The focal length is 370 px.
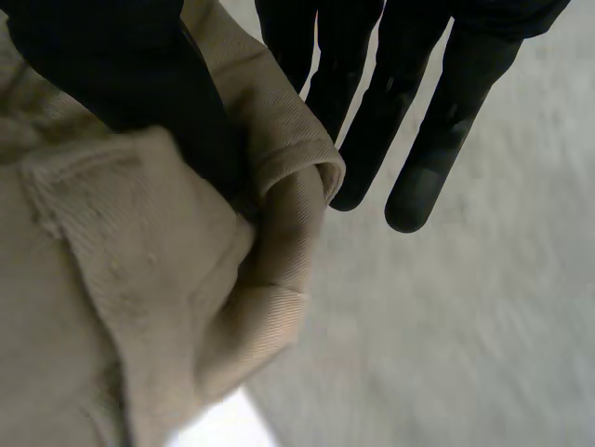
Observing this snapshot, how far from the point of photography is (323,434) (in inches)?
19.17

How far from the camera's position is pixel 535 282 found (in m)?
0.461

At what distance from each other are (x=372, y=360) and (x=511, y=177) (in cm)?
31.1

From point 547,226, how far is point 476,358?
193 mm

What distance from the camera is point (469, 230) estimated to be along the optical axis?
49.2 cm

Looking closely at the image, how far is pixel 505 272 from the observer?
0.472 meters

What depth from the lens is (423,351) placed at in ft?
1.569

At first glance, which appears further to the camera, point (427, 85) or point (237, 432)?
point (427, 85)

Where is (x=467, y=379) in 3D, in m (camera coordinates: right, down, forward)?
(0.219, 0.201, 0.460)

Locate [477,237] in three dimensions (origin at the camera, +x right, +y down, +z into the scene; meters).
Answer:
(0.245, 0.023, 0.488)

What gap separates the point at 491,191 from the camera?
49.5 centimetres

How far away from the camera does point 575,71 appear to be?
495 mm

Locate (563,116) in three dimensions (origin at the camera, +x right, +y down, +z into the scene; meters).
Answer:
(0.363, -0.139, 0.489)

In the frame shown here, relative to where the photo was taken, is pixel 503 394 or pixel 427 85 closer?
pixel 503 394

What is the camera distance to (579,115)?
19.05 inches

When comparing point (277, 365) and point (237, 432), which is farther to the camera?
point (277, 365)

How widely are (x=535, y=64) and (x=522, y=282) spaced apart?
0.306 m

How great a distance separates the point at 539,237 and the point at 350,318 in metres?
0.268

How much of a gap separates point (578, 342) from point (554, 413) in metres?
0.089

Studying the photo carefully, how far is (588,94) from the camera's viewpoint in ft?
1.595

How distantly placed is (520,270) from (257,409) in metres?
0.399
